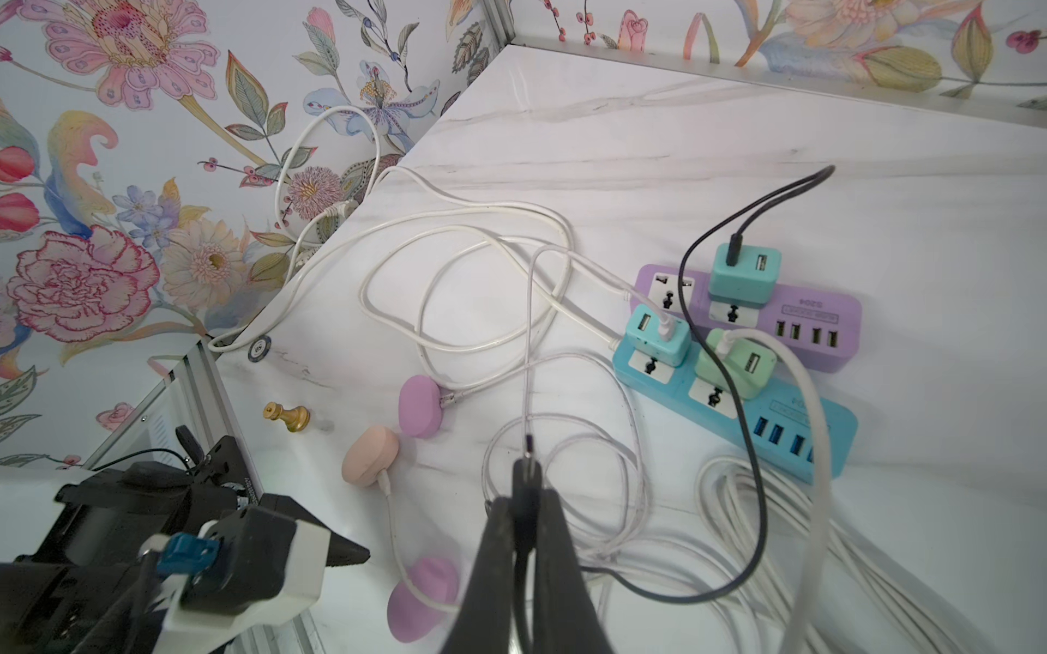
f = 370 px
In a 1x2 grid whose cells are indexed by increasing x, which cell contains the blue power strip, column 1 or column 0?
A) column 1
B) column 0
A
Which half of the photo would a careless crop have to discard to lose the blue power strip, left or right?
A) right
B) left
A
